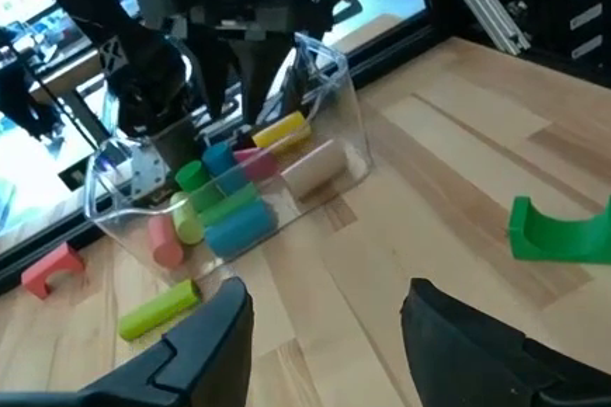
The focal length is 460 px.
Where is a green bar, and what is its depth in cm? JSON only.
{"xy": [243, 197], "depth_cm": 40.4}
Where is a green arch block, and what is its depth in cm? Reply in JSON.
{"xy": [590, 240], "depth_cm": 26.8}
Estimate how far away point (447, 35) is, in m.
0.55
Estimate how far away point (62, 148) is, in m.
3.55
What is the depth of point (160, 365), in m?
0.07
